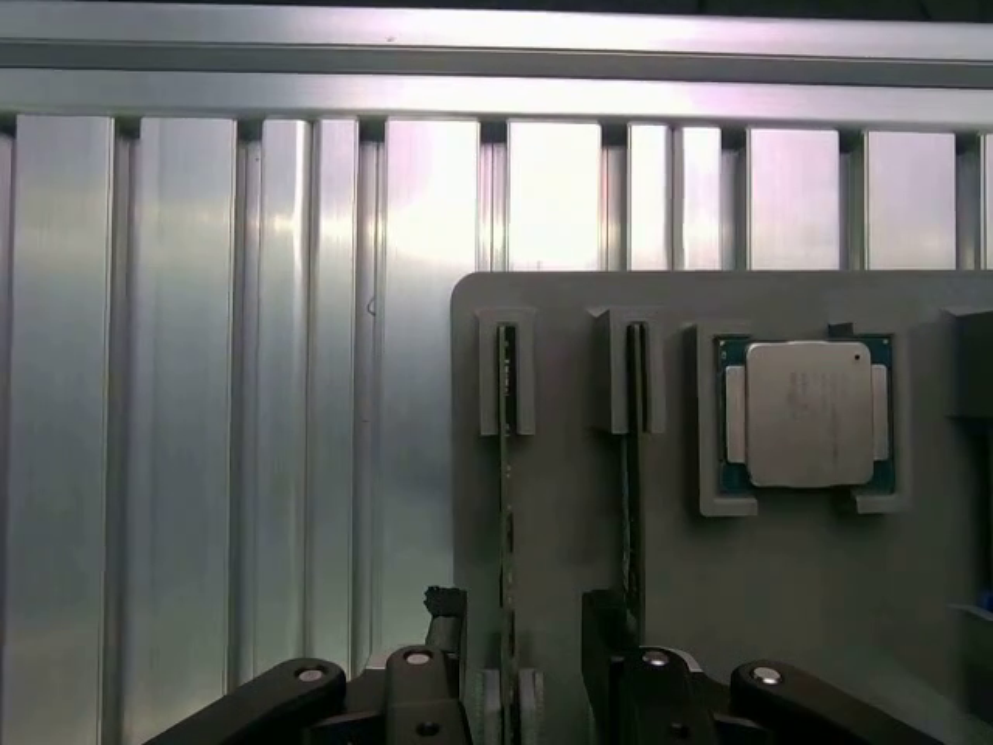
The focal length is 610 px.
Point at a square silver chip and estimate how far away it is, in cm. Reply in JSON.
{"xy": [809, 388], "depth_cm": 17.8}
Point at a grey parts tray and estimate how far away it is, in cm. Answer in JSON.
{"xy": [832, 567], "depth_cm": 19.1}
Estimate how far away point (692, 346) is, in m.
0.185
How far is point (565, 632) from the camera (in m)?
0.188
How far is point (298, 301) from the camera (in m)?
0.198
